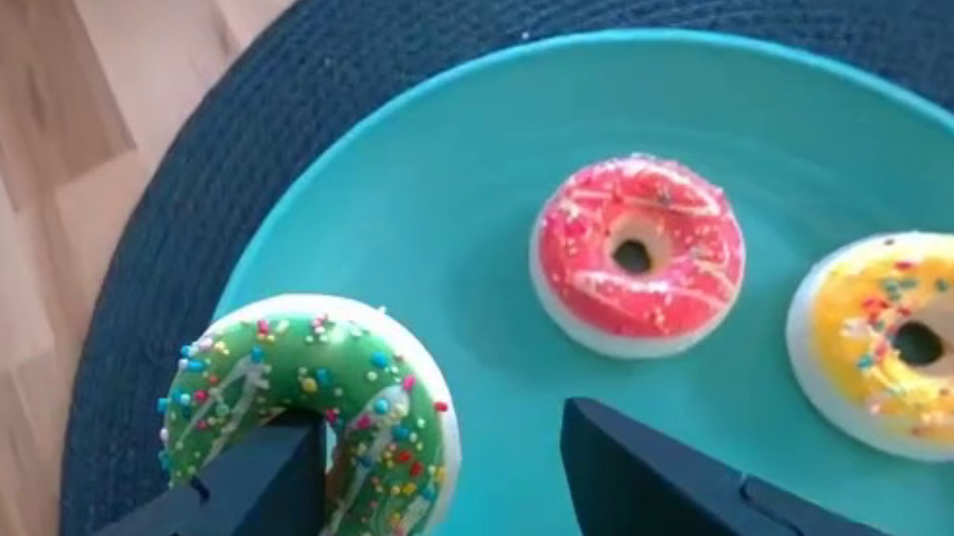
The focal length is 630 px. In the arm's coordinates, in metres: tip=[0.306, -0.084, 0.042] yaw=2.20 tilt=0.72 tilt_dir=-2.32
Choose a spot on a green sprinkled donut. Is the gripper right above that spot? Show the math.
Green sprinkled donut: at (385, 401)
Going straight down, the gripper lands at: (458, 422)
Gap right in the picture ~ -0.011 m
Gap up in the picture ~ 0.000 m
Picture right, in the arm's axes = (cos(yaw), sin(yaw)) = (cos(2.20), sin(2.20)) = (-0.589, 0.808)
Picture up, in the arm's axes = (-sin(yaw), cos(yaw)) = (-0.808, -0.589)
Move = gap right * picture right + gap up * picture up = -0.011 * (-0.589, 0.808) + 0.000 * (-0.808, -0.589) = (0.006, -0.009) m
Goal = tip + move = (0.306, -0.084) + (0.006, -0.009) = (0.312, -0.093) m
Distance to move = sqrt(0.006**2 + (-0.009)**2) = 0.011 m
Lined up (within 0.02 m)? 0.011 < 0.02, so yes
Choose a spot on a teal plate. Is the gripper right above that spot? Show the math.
Teal plate: at (504, 138)
Going straight down, the gripper lands at: (458, 422)
Gap right in the picture ~ 0.011 m
Gap up in the picture ~ 0.082 m
Picture right, in the arm's axes = (cos(yaw), sin(yaw)) = (cos(2.20), sin(2.20)) = (-0.589, 0.808)
Picture up, in the arm's axes = (-sin(yaw), cos(yaw)) = (-0.808, -0.589)
Move = gap right * picture right + gap up * picture up = 0.011 * (-0.589, 0.808) + 0.082 * (-0.808, -0.589) = (-0.073, -0.039) m
Goal = tip + move = (0.306, -0.084) + (-0.073, -0.039) = (0.233, -0.123) m
Distance to move = sqrt((-0.073)**2 + (-0.039)**2) = 0.083 m
Lined up (within 0.02 m)? 0.083 >= 0.02, so no
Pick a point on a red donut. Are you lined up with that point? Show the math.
Red donut: at (640, 255)
Going straight down, the gripper lands at: (458, 422)
Gap right in the picture ~ 0.045 m
Gap up in the picture ~ 0.049 m
Picture right, in the arm's axes = (cos(yaw), sin(yaw)) = (cos(2.20), sin(2.20)) = (-0.589, 0.808)
Picture up, in the arm's axes = (-sin(yaw), cos(yaw)) = (-0.808, -0.589)
Move = gap right * picture right + gap up * picture up = 0.045 * (-0.589, 0.808) + 0.049 * (-0.808, -0.589) = (-0.066, 0.007) m
Goal = tip + move = (0.306, -0.084) + (-0.066, 0.007) = (0.240, -0.077) m
Distance to move = sqrt((-0.066)**2 + 0.007**2) = 0.066 m
Lined up (within 0.02 m)? 0.066 >= 0.02, so no
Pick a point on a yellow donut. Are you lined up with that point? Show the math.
Yellow donut: at (916, 342)
Going straight down, the gripper lands at: (458, 422)
Gap right in the picture ~ 0.103 m
Gap up in the picture ~ 0.024 m
Picture right, in the arm's axes = (cos(yaw), sin(yaw)) = (cos(2.20), sin(2.20)) = (-0.589, 0.808)
Picture up, in the arm's axes = (-sin(yaw), cos(yaw)) = (-0.808, -0.589)
Move = gap right * picture right + gap up * picture up = 0.103 * (-0.589, 0.808) + 0.024 * (-0.808, -0.589) = (-0.080, 0.069) m
Goal = tip + move = (0.306, -0.084) + (-0.080, 0.069) = (0.226, -0.015) m
Distance to move = sqrt((-0.080)**2 + 0.069**2) = 0.106 m
Lined up (within 0.02 m)? 0.106 >= 0.02, so no
